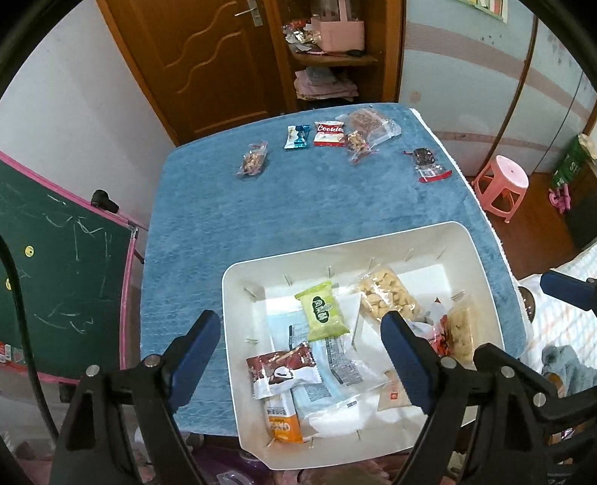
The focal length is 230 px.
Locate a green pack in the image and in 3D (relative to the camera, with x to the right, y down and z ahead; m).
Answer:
[323, 314], at (0.030, 0.086, 0.265)

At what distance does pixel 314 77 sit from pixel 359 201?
981mm

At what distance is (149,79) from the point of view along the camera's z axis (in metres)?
0.957

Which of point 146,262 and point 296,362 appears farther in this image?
point 146,262

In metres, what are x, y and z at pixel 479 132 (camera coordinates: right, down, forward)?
(0.979, -0.607, 0.869)

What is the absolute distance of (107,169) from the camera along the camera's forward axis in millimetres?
787

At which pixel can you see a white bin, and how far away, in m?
[337,250], 0.274 m

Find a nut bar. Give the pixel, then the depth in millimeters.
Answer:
(253, 160), 436 millimeters

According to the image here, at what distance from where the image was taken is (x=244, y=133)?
526 mm

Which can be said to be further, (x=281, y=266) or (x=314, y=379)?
(x=281, y=266)

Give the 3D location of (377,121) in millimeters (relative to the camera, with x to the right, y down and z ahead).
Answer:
(169, -262, 433)

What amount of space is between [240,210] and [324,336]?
0.882ft

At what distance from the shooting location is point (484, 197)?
996 millimetres

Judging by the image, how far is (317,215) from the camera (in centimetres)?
38.6

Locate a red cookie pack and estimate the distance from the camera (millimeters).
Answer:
(328, 133), 467 millimeters

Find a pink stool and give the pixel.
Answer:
(501, 186)

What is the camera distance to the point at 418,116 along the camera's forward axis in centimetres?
49.9

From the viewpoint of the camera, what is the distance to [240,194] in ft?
1.418

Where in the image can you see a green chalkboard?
(53, 268)

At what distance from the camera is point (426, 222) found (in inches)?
13.86

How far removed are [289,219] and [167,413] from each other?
35.5 centimetres

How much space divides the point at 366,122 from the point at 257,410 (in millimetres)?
551

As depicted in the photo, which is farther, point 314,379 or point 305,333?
point 305,333
